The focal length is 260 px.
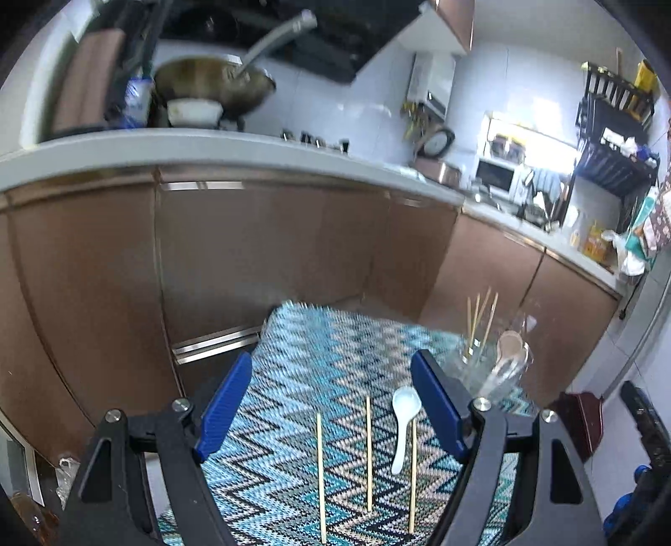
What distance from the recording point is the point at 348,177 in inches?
20.33

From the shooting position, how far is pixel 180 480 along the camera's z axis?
45mm

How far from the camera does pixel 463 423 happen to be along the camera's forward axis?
0.071 meters

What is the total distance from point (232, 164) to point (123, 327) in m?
0.325

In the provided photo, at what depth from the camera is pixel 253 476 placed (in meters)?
0.231

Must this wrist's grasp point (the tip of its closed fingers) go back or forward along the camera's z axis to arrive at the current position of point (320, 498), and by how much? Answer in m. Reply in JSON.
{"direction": "forward", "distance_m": 0.092}

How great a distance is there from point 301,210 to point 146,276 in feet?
1.009

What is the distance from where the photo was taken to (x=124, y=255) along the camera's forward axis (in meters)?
0.284

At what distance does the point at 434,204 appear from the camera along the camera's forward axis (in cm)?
86.0

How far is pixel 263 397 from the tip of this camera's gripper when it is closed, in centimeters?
27.3

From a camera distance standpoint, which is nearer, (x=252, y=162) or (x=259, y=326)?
(x=252, y=162)

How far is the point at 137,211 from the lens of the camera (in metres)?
0.274

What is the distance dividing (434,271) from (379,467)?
1.027 metres

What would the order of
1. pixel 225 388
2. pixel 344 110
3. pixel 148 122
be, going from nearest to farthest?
pixel 225 388
pixel 148 122
pixel 344 110

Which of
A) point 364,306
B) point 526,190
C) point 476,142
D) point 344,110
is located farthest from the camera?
point 476,142

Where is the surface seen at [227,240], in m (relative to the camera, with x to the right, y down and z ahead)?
(-0.178, -0.073, 0.407)

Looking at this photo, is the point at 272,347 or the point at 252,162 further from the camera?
the point at 272,347

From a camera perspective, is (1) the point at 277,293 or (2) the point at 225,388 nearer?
(2) the point at 225,388

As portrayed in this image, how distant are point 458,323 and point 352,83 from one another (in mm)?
1296

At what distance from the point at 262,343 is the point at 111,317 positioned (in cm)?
28.0

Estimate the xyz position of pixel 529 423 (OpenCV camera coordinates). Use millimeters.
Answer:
(74, 53, 64)

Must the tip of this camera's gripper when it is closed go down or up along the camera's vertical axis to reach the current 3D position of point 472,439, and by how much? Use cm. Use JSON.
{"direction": "down", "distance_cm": 1.8}

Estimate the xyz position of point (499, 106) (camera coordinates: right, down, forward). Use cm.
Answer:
(113.1, -119.2, 114.8)

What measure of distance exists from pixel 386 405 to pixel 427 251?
30.01 inches

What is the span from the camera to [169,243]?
33.5cm

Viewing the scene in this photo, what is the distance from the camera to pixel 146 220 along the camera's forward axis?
290mm

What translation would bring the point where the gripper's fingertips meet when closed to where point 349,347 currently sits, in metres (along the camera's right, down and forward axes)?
(0.033, 0.091, 0.357)
